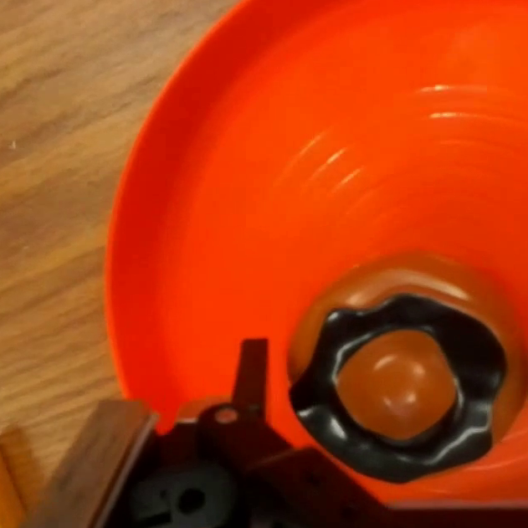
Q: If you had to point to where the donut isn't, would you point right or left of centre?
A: Left.
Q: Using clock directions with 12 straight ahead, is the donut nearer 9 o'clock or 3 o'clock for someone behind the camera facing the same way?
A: 3 o'clock.
